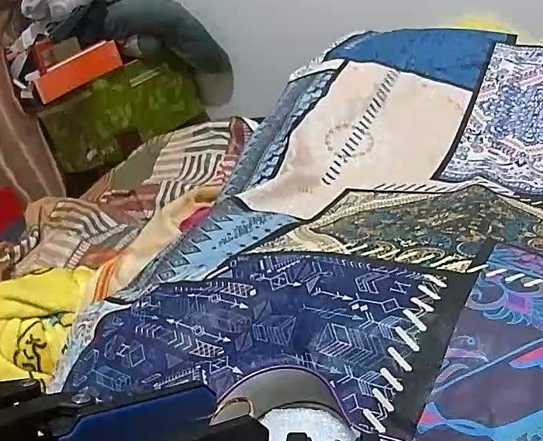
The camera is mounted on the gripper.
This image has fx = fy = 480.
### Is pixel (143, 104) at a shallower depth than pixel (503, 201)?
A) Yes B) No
B) No

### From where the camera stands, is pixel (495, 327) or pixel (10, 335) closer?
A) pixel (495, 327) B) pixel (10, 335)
A) pixel (495, 327)

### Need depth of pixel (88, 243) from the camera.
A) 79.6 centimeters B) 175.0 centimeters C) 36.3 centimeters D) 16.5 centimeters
A) 79.6 centimeters

